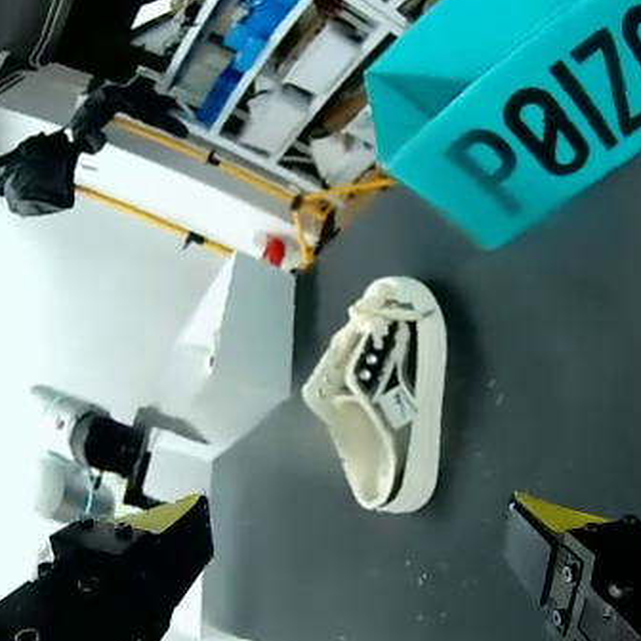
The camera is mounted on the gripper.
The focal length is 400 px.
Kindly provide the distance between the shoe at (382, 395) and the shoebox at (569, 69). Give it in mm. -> 324 mm.
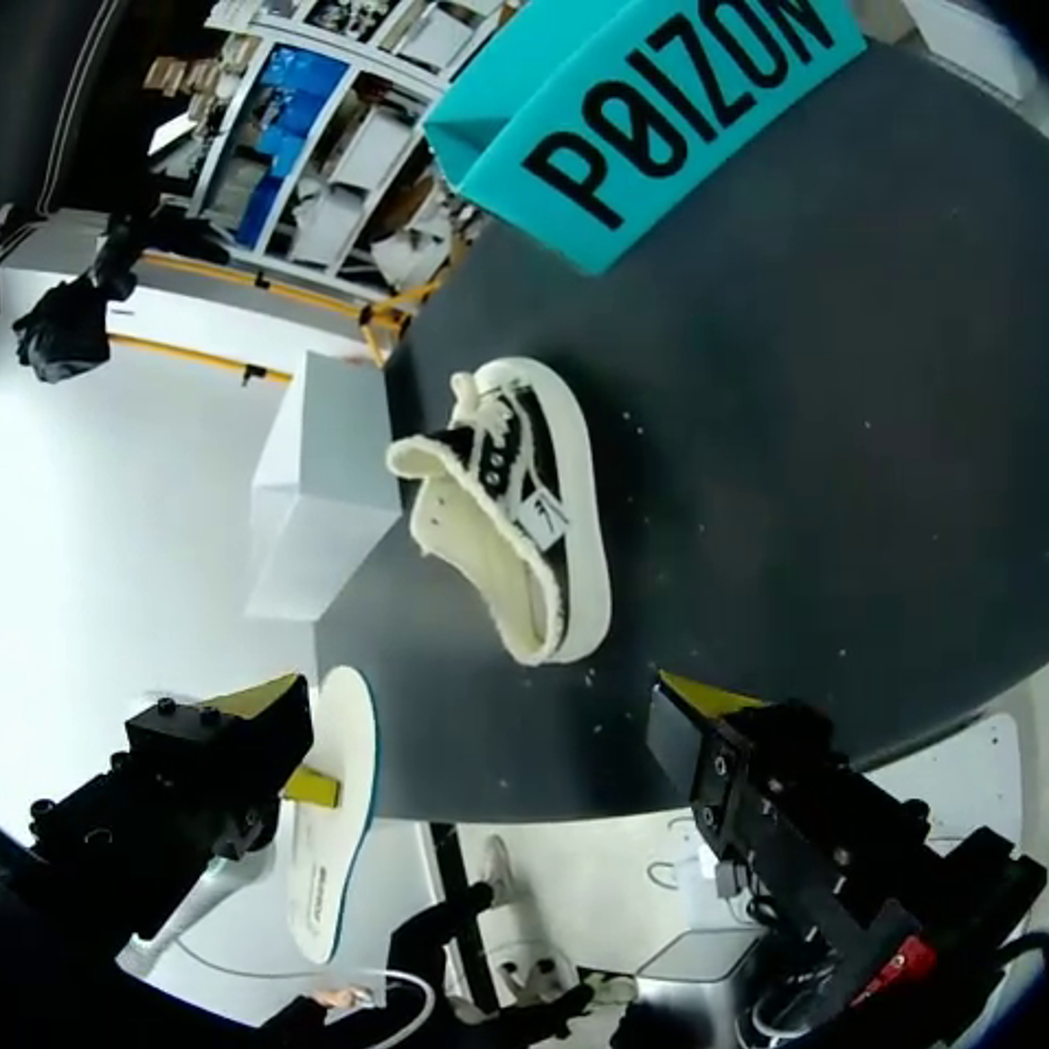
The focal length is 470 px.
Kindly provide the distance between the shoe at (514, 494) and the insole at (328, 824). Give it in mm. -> 265 mm.
